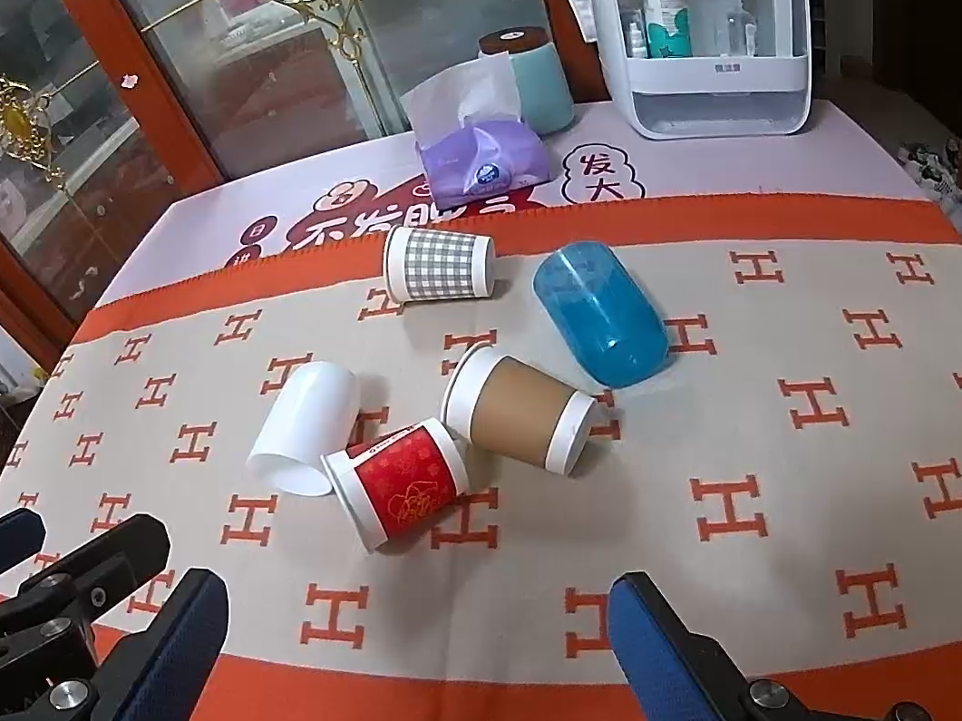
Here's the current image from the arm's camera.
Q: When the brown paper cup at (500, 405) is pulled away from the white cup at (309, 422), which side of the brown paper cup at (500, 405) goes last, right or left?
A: Left.
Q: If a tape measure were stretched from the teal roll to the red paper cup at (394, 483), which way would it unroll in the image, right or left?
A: Left.
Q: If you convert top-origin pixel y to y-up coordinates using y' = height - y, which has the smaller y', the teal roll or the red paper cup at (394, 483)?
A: The red paper cup.
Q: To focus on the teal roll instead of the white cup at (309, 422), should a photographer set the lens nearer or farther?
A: Farther.
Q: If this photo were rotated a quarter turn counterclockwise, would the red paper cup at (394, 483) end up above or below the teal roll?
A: Below.
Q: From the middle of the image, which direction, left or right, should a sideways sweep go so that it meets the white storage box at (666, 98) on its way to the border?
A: Right.
